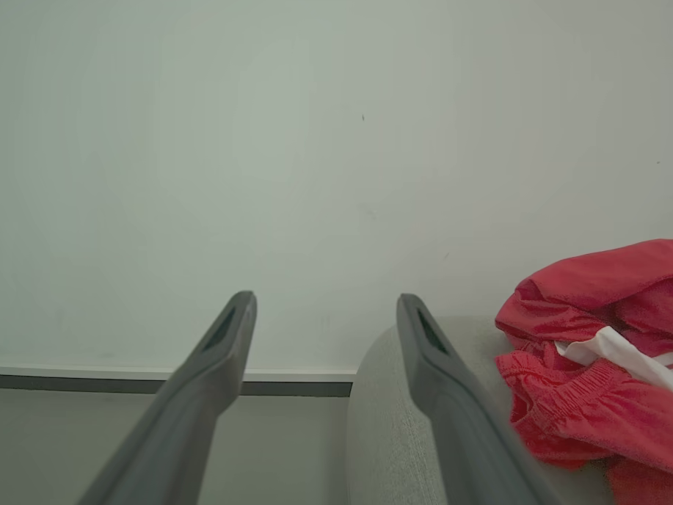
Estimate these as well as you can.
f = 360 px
**Could you estimate how far point x=476, y=400 is from the camera? Reply in plain English.**
70 millimetres from the camera.

**Could you estimate how far point x=468, y=302 is from the camera? Reply in plain English.**
746 millimetres from the camera.

**Could you estimate how far point x=186, y=377 is from the camera? Reply in plain English.**
75 millimetres from the camera.

**Could you estimate how far point x=56, y=295 is from the camera? Reply in plain English.**
712 millimetres from the camera.

**Could you estimate how far point x=493, y=274 is from the camera? Reply in plain English.**
725 millimetres from the camera.

